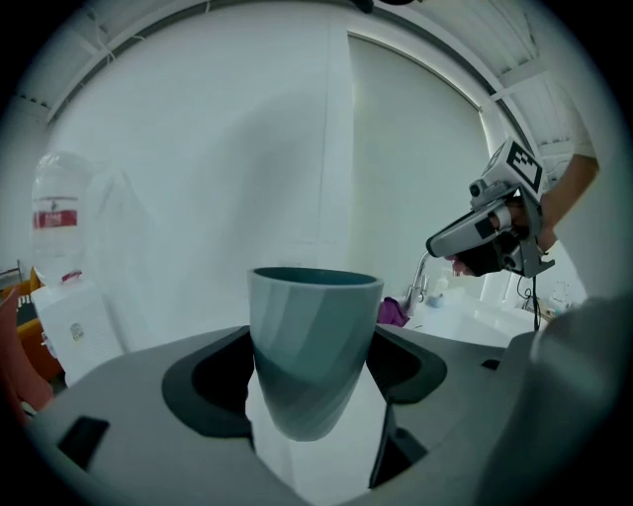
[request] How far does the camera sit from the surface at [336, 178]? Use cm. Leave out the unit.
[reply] 42.1
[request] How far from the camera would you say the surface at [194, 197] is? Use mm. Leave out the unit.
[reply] 366
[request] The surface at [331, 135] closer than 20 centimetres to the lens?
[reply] nope
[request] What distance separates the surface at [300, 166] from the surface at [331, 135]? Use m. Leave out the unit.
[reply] 0.151
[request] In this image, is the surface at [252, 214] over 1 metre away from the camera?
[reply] nope
